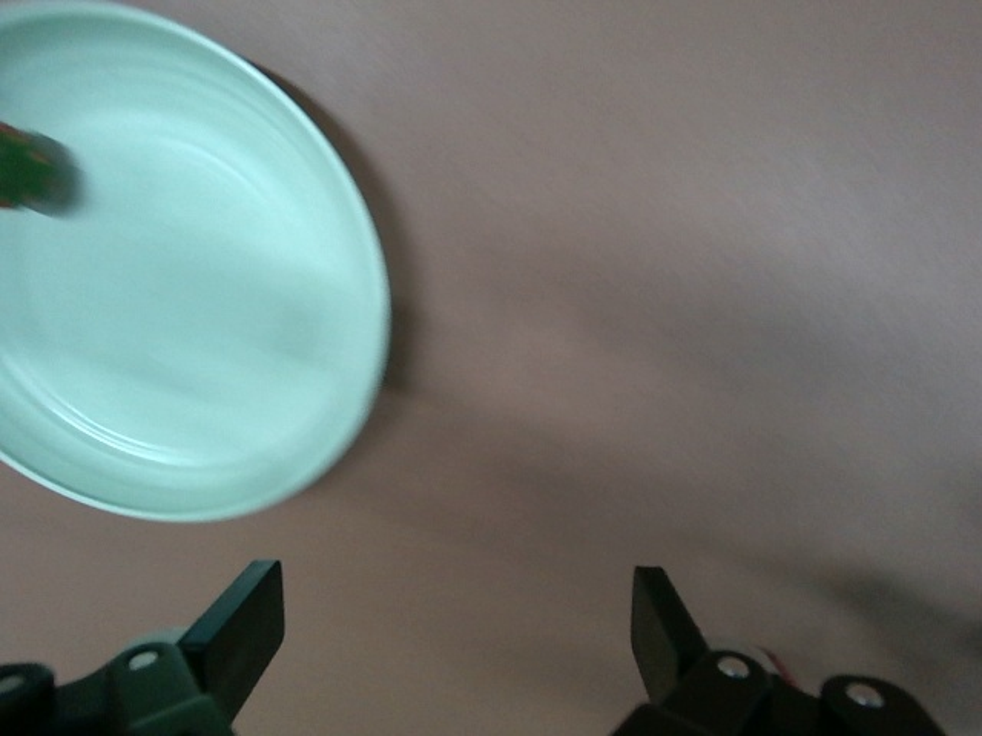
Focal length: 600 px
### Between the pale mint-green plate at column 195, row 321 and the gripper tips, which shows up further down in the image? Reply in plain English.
In the image, the gripper tips appear further down.

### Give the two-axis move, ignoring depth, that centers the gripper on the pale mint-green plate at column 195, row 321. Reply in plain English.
The offset is 117 mm left and 77 mm up.

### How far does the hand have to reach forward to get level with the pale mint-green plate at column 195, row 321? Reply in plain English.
93 mm forward.

